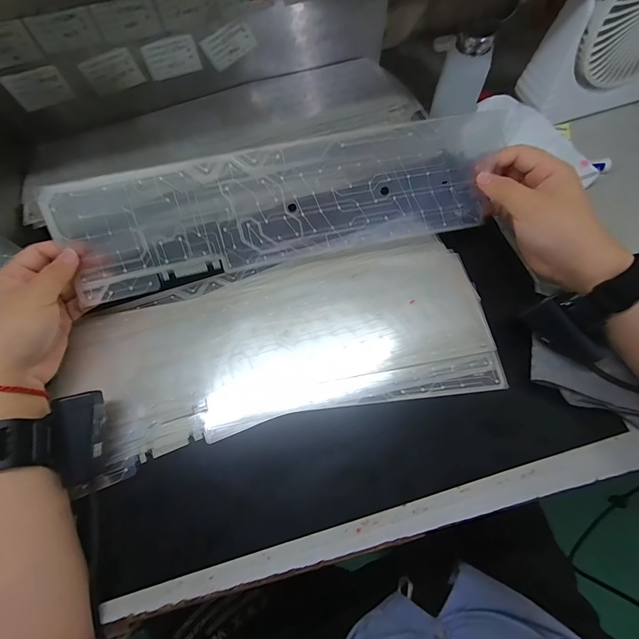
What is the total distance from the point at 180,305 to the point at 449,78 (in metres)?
0.424

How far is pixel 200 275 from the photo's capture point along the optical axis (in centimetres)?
35.2

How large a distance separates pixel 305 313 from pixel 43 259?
0.250 meters

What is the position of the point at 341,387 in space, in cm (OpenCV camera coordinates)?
(2.0, 6.3, 32.5)

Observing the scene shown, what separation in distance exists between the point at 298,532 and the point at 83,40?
0.535m

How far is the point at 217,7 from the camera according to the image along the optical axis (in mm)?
354

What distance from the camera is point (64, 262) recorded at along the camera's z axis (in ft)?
1.009

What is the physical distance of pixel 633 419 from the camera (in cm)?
30.8

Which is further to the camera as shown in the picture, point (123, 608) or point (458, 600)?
point (458, 600)

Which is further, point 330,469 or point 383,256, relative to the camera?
point 383,256

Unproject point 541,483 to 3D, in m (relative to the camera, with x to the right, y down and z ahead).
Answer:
(0.186, 0.137, 0.298)

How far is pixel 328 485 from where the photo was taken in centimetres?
30.0

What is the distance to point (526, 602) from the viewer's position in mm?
402

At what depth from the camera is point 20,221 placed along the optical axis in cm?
35.1

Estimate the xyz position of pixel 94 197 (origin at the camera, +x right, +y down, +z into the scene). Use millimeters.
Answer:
(-206, -112, 302)

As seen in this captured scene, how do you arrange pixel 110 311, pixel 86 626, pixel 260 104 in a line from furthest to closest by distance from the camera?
pixel 260 104 → pixel 110 311 → pixel 86 626

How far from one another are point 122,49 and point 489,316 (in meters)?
0.491

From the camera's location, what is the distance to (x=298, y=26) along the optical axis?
396 mm

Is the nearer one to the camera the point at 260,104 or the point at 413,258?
the point at 413,258

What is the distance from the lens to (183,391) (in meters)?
0.325

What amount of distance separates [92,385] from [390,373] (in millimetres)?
291

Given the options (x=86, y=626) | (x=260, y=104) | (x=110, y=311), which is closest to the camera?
(x=86, y=626)

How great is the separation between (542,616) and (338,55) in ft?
2.336
